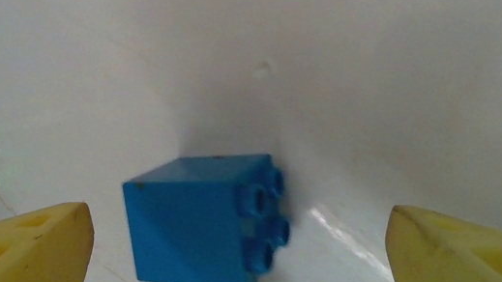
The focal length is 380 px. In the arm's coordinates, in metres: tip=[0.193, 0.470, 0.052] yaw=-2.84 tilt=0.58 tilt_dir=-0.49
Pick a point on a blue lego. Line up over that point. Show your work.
Blue lego: at (208, 224)
Going straight down, the gripper lands at: (256, 208)
Gap right in the picture ≈ -0.012 m
Gap up in the picture ≈ -0.005 m
Picture right, in the arm's axes = (cos(yaw), sin(yaw)) = (cos(-2.84), sin(-2.84)) = (-0.955, -0.297)
Picture up, in the arm's axes = (-sin(yaw), cos(yaw)) = (0.297, -0.955)
Move = gap right * picture right + gap up * picture up = -0.012 * (-0.955, -0.297) + (-0.005) * (0.297, -0.955) = (0.010, 0.008) m
Goal = tip + move = (0.193, 0.470) + (0.010, 0.008) = (0.203, 0.478) m
Length of the move = sqrt(0.010^2 + 0.008^2) = 0.013 m
Lined up before moving (within 0.02 m)? 0.013 < 0.02, so yes
